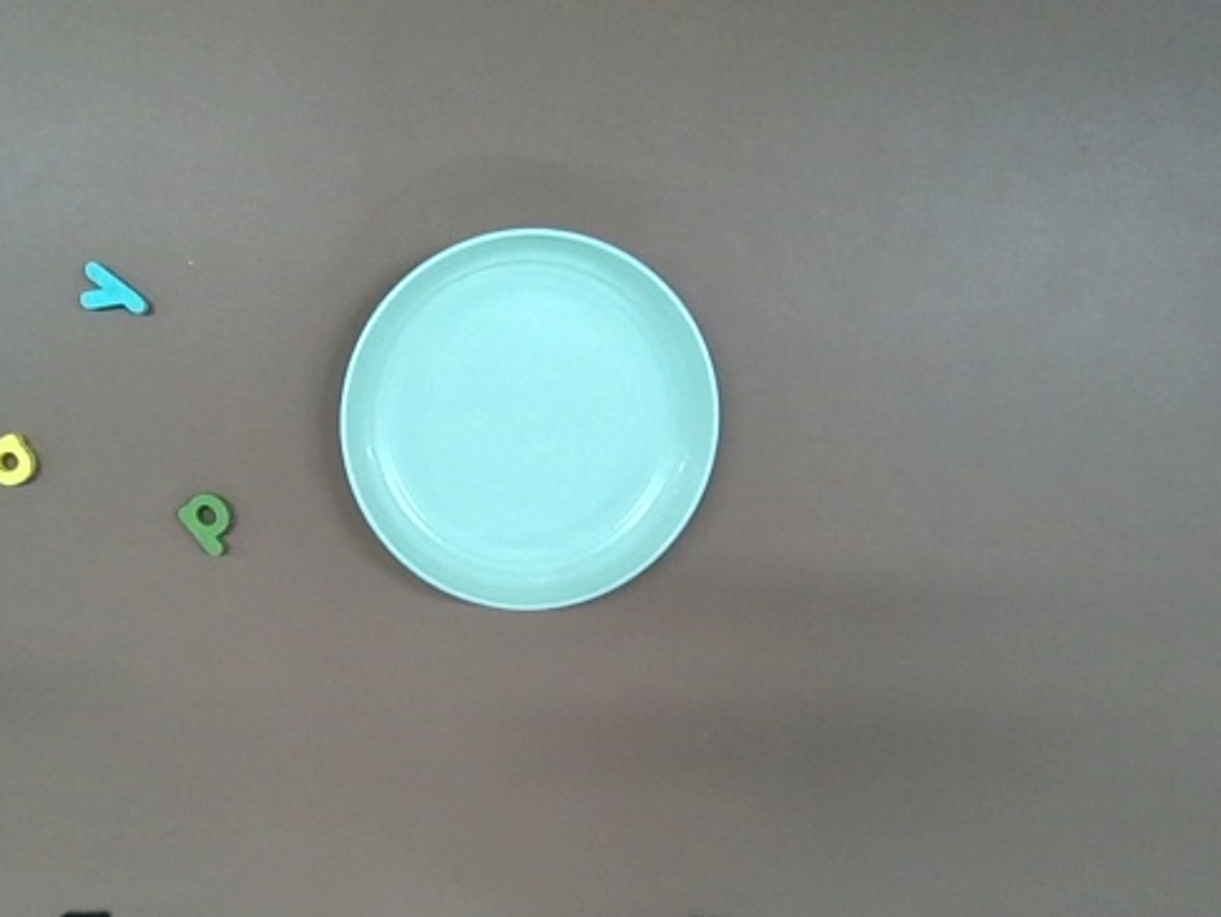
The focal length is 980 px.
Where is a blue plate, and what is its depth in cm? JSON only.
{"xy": [531, 388], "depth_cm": 52.4}
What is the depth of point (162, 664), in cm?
56.3
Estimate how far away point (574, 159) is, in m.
0.500
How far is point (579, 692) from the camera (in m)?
0.574
